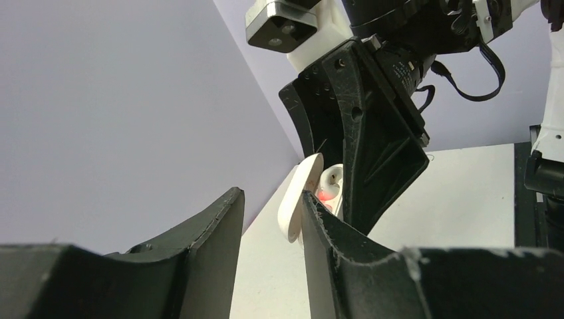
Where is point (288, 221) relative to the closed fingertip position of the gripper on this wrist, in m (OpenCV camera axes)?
(0.010, 0.018, 0.022)

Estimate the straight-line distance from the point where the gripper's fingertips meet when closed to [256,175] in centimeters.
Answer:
88.1

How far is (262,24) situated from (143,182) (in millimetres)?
659

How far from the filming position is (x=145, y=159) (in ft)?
2.44

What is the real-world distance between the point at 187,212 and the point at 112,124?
0.30 meters

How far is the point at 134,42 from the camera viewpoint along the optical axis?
29.21 inches

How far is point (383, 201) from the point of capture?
0.19 meters

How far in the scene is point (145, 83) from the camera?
2.485 ft

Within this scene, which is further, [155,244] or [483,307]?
[155,244]

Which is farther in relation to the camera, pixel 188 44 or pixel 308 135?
pixel 188 44

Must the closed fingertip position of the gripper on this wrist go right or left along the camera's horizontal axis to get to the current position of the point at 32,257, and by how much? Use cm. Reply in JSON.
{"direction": "left", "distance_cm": 2.4}

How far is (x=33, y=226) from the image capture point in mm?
570

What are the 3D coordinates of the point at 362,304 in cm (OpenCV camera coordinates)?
(1.4, 2.4, 4.9)

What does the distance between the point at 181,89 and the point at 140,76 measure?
0.12 meters

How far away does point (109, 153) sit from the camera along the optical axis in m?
0.68

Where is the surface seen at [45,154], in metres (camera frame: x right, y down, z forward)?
(-0.489, -0.018, 0.592)

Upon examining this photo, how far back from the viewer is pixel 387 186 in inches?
7.47

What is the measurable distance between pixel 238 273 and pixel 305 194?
738 millimetres

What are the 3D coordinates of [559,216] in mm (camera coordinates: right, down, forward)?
(465, 89, 475)

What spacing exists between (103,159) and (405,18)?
688mm

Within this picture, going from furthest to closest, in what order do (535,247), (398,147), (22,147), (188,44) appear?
(188,44)
(22,147)
(535,247)
(398,147)

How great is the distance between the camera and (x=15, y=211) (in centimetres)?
55.3

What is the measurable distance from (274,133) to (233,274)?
3.292 feet

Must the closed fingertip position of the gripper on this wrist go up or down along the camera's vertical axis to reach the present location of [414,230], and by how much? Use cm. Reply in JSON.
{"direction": "down", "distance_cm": 13.4}

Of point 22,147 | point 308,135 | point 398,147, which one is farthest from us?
point 22,147

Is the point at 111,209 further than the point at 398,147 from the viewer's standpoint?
Yes

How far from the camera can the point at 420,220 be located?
64.9 centimetres
